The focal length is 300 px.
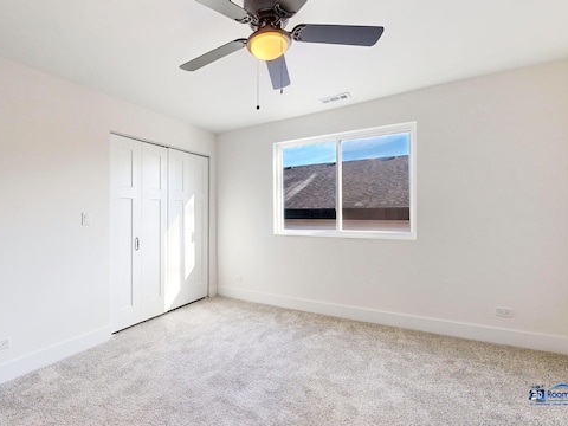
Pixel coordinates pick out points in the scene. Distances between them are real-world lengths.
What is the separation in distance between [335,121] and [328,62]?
1181mm

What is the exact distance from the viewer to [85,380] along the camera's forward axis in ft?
6.88

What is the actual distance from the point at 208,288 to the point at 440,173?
3.25m

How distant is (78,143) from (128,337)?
1.93m

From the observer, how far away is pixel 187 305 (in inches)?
154

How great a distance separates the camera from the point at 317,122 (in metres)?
3.78

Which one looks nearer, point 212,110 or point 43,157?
point 43,157

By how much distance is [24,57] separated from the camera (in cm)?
211

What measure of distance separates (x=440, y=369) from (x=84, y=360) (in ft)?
9.45

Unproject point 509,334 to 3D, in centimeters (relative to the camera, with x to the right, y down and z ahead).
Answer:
(198, 108, 298)

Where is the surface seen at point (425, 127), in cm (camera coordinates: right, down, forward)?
(139, -86, 325)

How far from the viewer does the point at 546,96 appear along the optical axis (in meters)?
2.84

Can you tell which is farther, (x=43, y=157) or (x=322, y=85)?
(x=322, y=85)

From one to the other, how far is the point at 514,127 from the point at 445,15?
1431 millimetres

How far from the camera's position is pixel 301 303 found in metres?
3.87

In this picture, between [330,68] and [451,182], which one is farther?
[451,182]

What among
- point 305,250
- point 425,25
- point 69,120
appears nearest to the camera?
point 425,25

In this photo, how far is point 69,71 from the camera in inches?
93.1

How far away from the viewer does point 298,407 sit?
76.4 inches

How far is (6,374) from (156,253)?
172cm

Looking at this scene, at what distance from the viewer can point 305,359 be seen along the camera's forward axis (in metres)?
2.60

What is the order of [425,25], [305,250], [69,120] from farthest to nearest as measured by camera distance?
[305,250] > [69,120] > [425,25]

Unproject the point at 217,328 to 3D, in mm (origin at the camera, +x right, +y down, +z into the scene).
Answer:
(-730, 1230, 3180)
